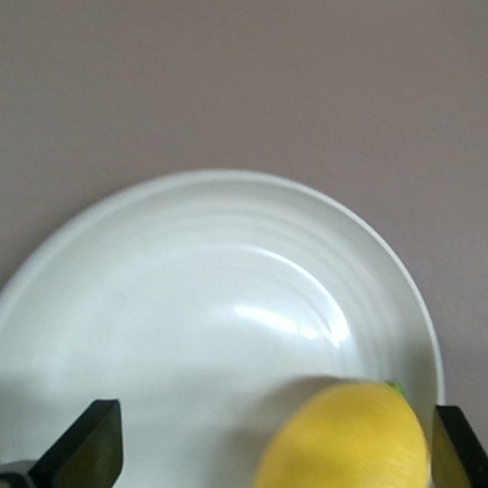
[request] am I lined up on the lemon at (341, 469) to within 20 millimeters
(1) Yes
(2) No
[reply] (2) No
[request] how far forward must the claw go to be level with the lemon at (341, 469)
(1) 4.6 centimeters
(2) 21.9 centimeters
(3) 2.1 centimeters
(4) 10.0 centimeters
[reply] (3) 2.1 centimeters
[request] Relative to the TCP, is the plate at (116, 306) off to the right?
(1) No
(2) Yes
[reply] (1) No
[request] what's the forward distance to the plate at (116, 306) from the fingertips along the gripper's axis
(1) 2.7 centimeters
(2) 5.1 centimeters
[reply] (2) 5.1 centimeters
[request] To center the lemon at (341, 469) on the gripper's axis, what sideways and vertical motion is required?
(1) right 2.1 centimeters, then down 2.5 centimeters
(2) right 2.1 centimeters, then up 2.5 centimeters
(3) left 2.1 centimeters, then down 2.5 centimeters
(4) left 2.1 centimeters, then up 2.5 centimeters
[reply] (1) right 2.1 centimeters, then down 2.5 centimeters
